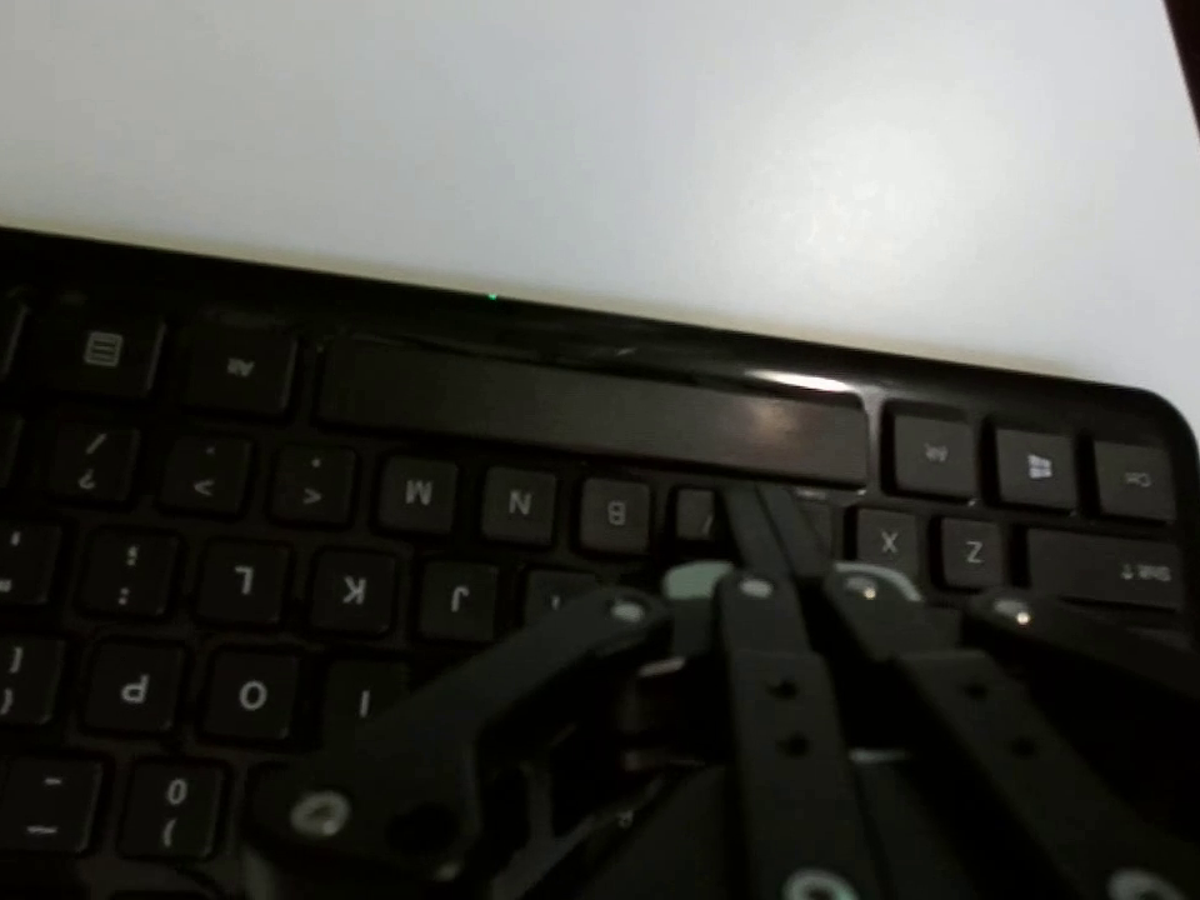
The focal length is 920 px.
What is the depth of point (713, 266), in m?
0.211
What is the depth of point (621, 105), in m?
0.216
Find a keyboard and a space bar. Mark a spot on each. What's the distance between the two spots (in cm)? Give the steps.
Keyboard: at (189, 489), depth ≈ 16.3 cm
Space bar: at (400, 389), depth ≈ 17.5 cm
Gap across the image ≈ 4.0 cm
Depth gap = 17.5 − 16.3 = 1.2 cm
Distance = √(gap across the image² + depth gap²) = √(4.0² + 1.2²) = 4.2 cm
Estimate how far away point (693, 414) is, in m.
0.185
